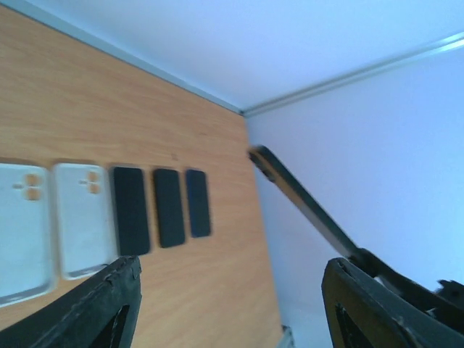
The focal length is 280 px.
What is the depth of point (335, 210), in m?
0.842
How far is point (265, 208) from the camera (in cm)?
93.3
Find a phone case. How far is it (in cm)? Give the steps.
Pixel: (27, 277)
Endpoints: (27, 165), (27, 299)
Apparent span = 299 - 165 = 134 px
Physical span ~ 15.2 cm
Depth = focal length * physical span / apparent span = 280 * 15.2 / 134 = 31.8 cm
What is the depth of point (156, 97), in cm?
58.1
